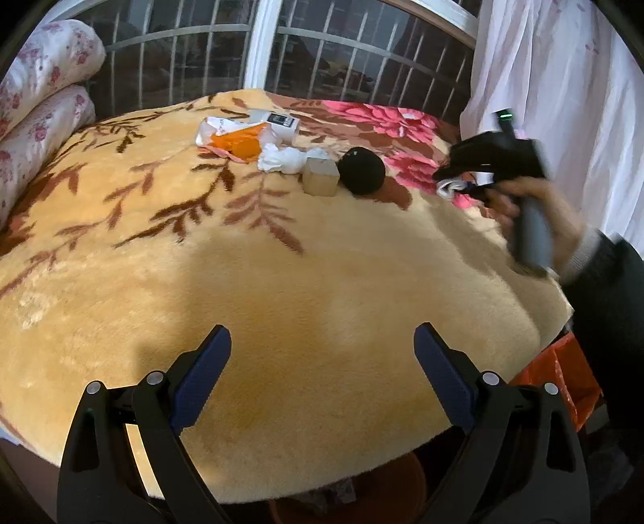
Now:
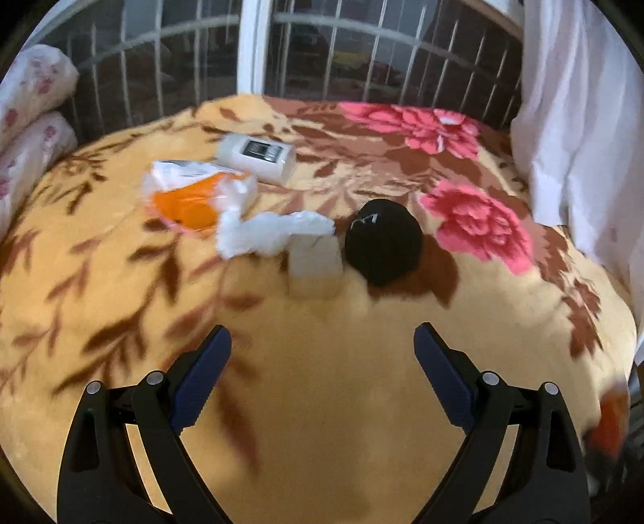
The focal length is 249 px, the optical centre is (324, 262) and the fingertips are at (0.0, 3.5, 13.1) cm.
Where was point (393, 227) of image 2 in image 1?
[366, 159]
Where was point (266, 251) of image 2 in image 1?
[291, 168]
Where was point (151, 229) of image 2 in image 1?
[205, 158]
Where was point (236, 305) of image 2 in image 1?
[273, 194]
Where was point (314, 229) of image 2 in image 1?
[321, 156]
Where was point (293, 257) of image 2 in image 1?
[311, 166]
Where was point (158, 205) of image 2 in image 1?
[213, 142]
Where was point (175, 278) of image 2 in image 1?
[231, 179]
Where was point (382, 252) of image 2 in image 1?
[360, 172]
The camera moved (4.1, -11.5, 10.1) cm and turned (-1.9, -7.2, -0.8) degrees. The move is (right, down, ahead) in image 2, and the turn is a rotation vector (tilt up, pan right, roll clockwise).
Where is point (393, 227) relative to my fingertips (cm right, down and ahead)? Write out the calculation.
Same point in image 1: (366, 159)
Lens distortion: too large to triangulate
Depth ≈ 18.3 cm
Right of the camera ≈ 5.2 cm
Down from the camera ≈ -2.7 cm
From the fingertips = (right, down, depth) - fingertips = (5.2, -2.7, 18.3) - (0.0, 3.5, 13.1) = (5.2, -6.2, 5.2) cm
Between the fingers? no
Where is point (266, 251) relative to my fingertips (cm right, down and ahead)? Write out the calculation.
Same point in image 1: (291, 168)
Lens distortion: too large to triangulate
Depth ≈ 18.0 cm
Right of the camera = (x - centre x) · depth / focal length = (266 - 324) · 18.0 / 249 = -4.2 cm
Down from the camera = (y - centre y) · depth / focal length = (251 - 262) · 18.0 / 249 = -0.8 cm
From the fingertips = (right, down, depth) - fingertips = (-4.2, -0.8, 18.0) - (0.0, 3.5, 13.1) = (-4.2, -4.3, 4.9) cm
Between the fingers? no
